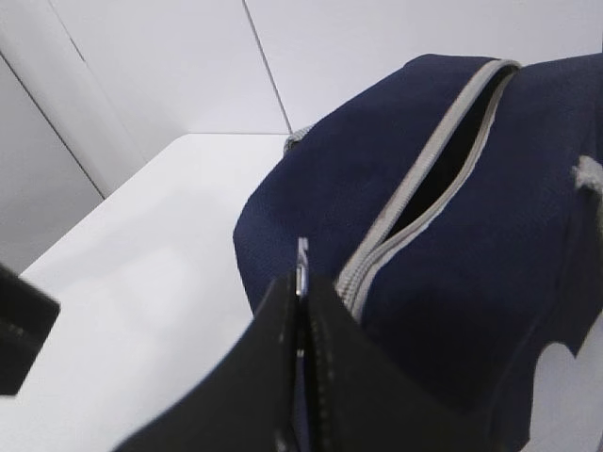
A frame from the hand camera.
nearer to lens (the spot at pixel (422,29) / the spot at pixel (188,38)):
the spot at pixel (422,29)
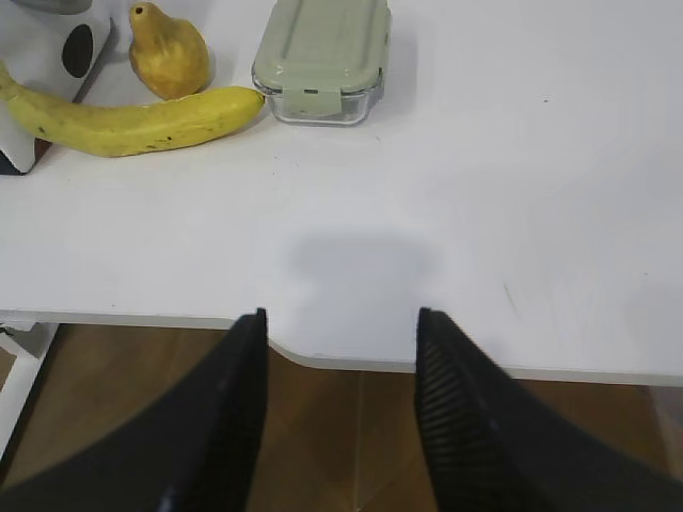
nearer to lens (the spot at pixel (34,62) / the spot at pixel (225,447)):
the spot at pixel (225,447)
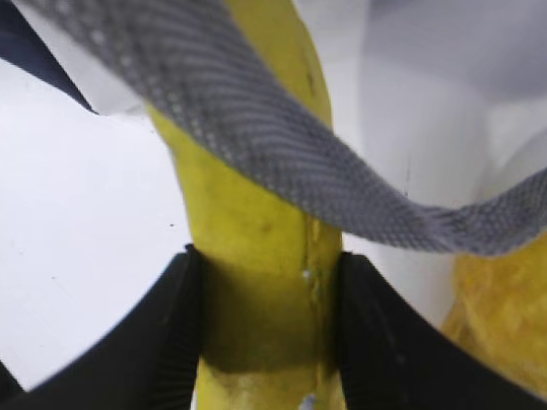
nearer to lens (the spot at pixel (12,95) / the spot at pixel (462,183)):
the spot at pixel (462,183)
